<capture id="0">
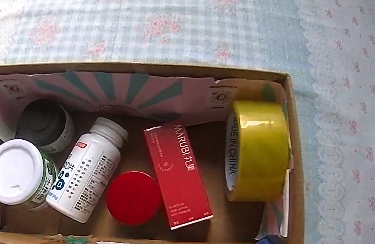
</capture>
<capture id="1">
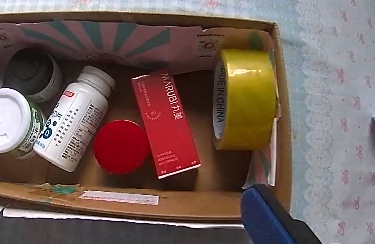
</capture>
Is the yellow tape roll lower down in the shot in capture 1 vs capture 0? no
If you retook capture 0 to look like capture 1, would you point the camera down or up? down
